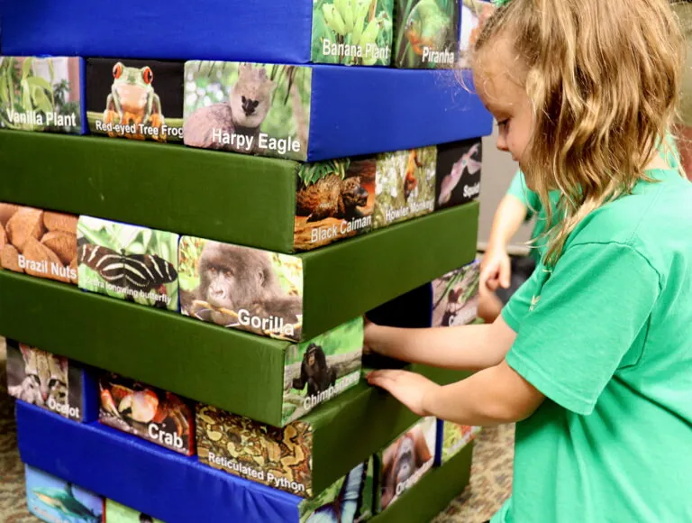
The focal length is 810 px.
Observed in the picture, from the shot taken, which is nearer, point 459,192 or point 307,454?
point 307,454

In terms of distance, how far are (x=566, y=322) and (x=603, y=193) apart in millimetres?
116

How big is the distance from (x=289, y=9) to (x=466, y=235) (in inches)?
20.8

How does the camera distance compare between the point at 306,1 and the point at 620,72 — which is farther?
the point at 306,1

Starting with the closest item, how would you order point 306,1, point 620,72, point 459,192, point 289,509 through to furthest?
point 620,72
point 306,1
point 289,509
point 459,192

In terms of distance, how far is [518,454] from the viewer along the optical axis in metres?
0.80

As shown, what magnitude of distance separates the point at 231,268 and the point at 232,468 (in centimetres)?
27

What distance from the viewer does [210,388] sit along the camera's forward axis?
95 centimetres

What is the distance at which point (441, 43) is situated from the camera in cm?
106

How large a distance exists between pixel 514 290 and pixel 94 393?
0.73 metres

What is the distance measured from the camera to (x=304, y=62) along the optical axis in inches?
32.3

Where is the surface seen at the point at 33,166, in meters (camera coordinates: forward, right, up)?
(1.06, -0.41, 0.12)

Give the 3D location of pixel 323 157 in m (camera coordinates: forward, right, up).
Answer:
(0.85, -0.02, 0.11)

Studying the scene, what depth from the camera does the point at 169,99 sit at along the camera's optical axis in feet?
3.00

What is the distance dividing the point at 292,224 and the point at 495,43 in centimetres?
28

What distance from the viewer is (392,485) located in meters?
1.16

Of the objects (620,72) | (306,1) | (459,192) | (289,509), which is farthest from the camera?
(459,192)

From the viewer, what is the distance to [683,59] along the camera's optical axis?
731mm

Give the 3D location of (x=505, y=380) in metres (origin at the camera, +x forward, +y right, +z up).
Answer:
(0.73, 0.15, -0.11)

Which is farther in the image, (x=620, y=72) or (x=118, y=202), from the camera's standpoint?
(x=118, y=202)

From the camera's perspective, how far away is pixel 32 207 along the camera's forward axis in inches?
42.7

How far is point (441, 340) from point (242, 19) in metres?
0.45

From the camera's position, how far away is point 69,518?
121cm
